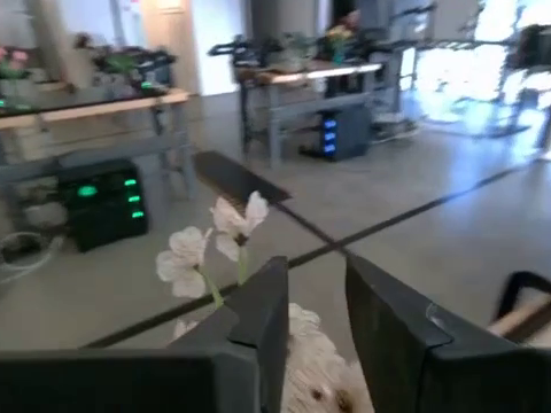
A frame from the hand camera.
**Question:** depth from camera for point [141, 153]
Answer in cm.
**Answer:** 262.6 cm

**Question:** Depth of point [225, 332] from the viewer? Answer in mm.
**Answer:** 64 mm

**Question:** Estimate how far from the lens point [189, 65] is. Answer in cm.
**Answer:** 517.6 cm

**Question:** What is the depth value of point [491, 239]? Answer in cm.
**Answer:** 240.6 cm

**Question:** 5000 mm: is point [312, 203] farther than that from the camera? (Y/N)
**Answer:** N

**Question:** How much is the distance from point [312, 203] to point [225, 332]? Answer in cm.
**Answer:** 288.6 cm

